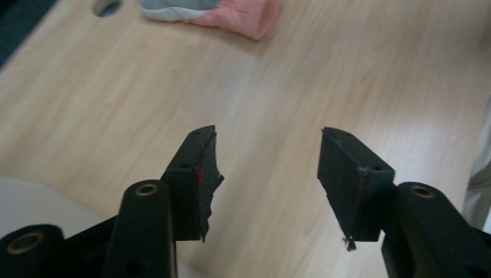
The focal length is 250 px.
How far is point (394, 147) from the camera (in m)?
0.26
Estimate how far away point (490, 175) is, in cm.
26.7
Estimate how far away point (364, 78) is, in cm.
29.4
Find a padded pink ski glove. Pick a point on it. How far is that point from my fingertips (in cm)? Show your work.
Where the fingertips would meet: at (266, 155), depth ≈ 11.4 cm
Padded pink ski glove: at (244, 16), depth ≈ 30.0 cm
Ahead = object depth - fingertip depth = 30.0 - 11.4 = 18.6 cm
Right of the fingertips ≈ -1.0 cm
Down from the fingertips ≈ -15.4 cm
Total distance = sqrt(ahead^2 + right^2 + down^2) = sqrt(18.6^2 + (-1.0)^2 + (-15.4)^2) = 24.2 cm
